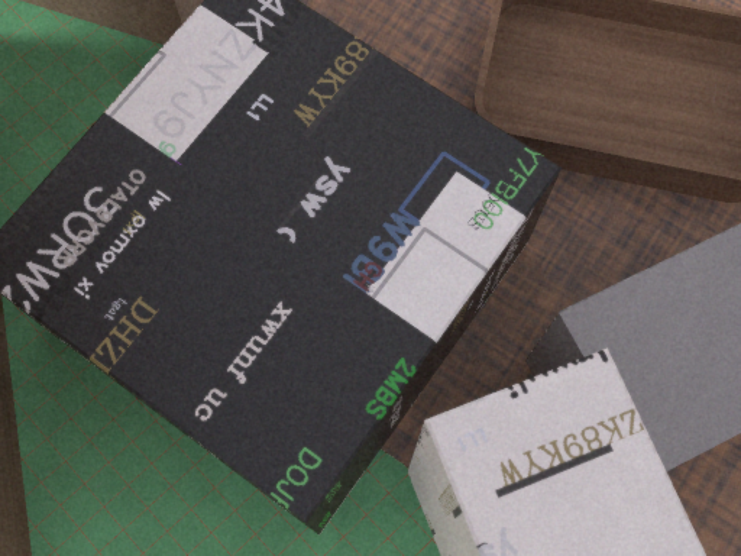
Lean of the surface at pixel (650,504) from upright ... 90 degrees
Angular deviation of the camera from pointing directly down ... 18 degrees
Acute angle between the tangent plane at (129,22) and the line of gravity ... 0 degrees
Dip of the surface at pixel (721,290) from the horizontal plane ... 0 degrees
